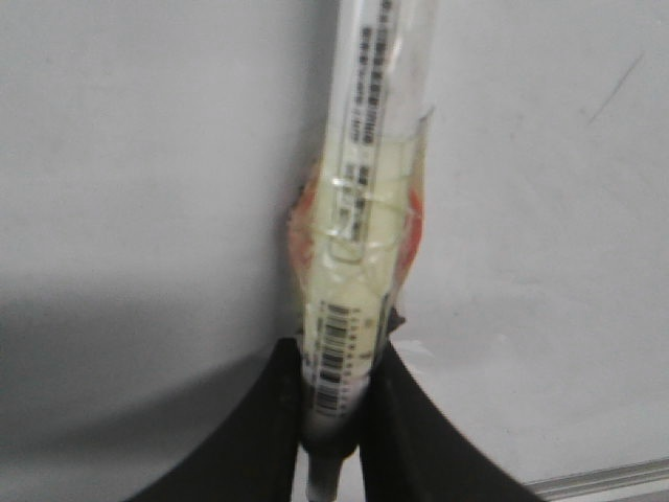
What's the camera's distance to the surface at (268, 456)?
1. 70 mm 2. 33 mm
1
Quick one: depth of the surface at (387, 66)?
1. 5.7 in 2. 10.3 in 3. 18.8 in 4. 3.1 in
4
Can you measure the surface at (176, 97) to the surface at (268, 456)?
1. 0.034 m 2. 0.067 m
2
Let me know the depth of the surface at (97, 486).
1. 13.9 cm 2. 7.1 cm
1
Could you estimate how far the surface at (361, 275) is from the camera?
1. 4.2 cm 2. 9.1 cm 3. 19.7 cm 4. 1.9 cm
2
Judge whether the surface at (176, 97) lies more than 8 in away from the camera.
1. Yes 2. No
2
